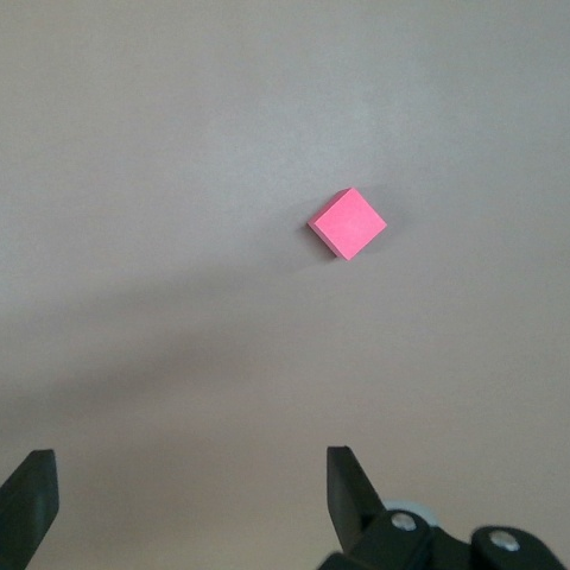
How wide must the gripper open to fit around the pink block at (x=346, y=222)?
Answer:
6.2 cm
Give the depth of the pink block at (x=346, y=222) relative to the camera.
Answer:
52.3 cm
